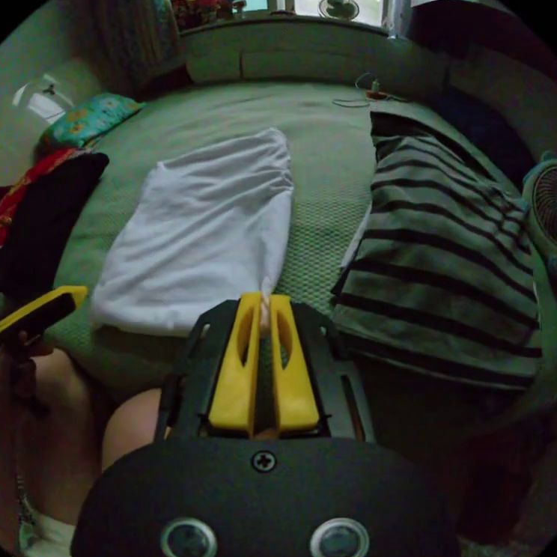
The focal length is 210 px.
In camera coordinates, point (233, 207) has a depth of 321 mm.
From the look of it, point (168, 355) is 238 mm from the camera.
In camera coordinates, point (398, 168) has a depth of 242 mm.
Measured from the camera, point (171, 135) is 571 mm away.
The depth of point (129, 282) is 254 mm.
From the camera's viewpoint, the closer of point (448, 401) and point (300, 209) is point (448, 401).
